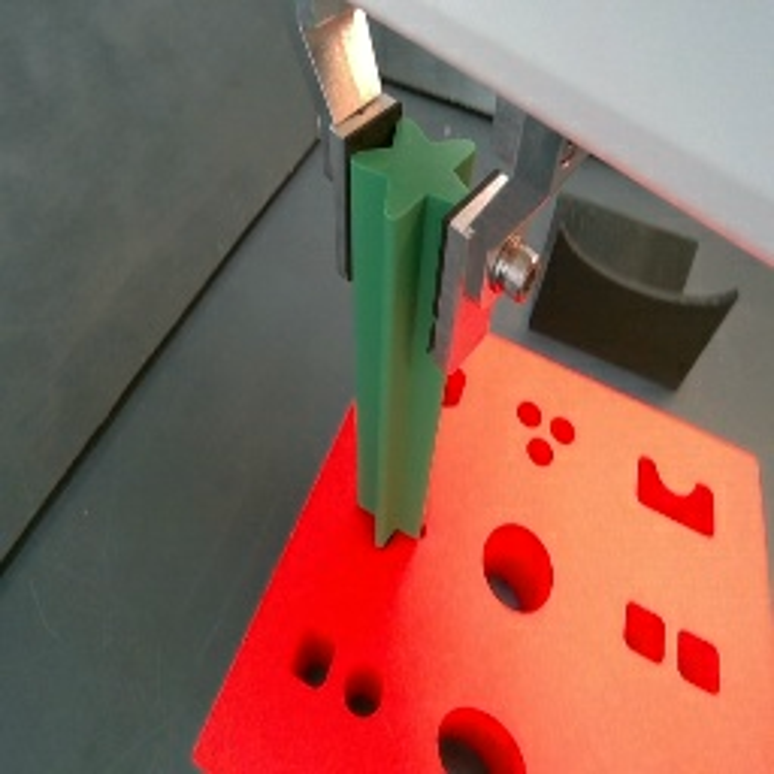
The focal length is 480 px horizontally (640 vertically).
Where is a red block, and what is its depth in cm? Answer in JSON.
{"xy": [545, 618], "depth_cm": 22.3}
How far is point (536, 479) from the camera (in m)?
0.260
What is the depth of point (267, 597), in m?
0.221
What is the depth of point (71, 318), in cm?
30.2
